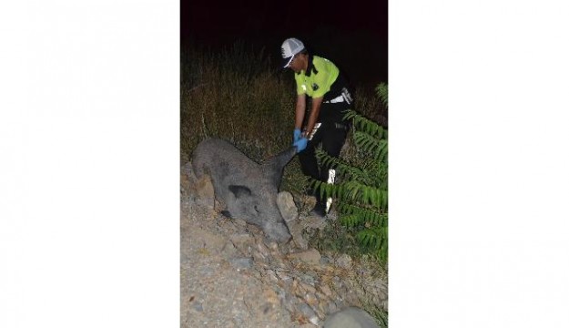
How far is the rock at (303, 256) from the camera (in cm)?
357.0
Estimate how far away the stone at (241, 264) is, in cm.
347.1
